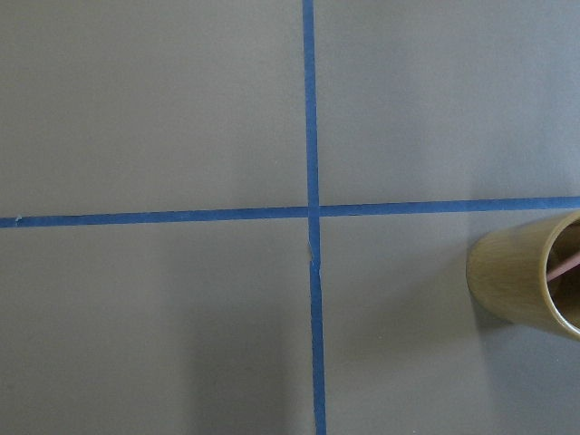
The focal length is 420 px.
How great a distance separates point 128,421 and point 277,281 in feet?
0.61

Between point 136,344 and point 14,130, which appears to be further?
point 14,130

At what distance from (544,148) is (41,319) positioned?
48.9 cm

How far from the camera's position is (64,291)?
394mm

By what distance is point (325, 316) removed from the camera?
0.37 meters

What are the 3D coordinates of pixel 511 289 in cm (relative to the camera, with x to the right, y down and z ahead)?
(14.9, 5.0, 28.3)

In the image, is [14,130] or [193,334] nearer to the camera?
[193,334]

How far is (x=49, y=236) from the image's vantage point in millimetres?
401

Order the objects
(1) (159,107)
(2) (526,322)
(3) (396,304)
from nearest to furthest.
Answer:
(2) (526,322)
(3) (396,304)
(1) (159,107)

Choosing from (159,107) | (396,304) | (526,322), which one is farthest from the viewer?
(159,107)

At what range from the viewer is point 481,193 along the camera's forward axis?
0.38 metres

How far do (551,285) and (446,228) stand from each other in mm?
96

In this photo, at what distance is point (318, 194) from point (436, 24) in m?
0.20

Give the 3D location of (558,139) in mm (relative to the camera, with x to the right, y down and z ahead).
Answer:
(240, -69, 375)

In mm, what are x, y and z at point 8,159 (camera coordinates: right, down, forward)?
(-279, -56, 413)

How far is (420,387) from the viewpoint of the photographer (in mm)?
362

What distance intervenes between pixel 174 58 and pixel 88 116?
102mm

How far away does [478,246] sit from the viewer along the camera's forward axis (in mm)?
359

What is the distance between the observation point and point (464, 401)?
0.36 meters

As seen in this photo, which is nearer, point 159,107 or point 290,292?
point 290,292

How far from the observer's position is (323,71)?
398mm

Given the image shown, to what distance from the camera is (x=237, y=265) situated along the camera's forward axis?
0.39m

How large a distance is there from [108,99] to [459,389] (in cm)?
42.0
